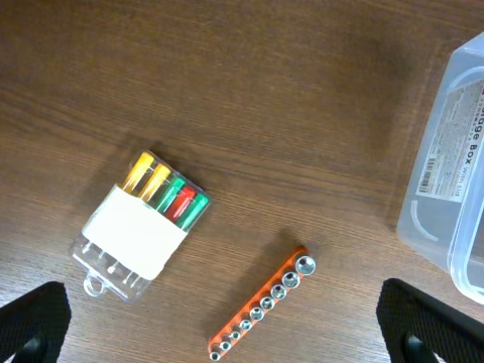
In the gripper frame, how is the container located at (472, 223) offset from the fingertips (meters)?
0.134 meters right / 0.025 meters down / 0.078 meters forward.
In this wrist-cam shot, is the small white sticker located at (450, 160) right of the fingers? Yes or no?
Yes.
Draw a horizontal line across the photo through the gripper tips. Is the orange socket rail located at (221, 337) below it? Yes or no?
Yes.
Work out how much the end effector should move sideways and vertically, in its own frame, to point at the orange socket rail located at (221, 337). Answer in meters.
0.004 meters left / 0.166 meters down.
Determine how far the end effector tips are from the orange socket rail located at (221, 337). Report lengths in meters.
0.204 meters.
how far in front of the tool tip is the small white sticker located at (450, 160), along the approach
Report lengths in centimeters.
12.7 centimeters.
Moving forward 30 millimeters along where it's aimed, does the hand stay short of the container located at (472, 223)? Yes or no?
Yes.
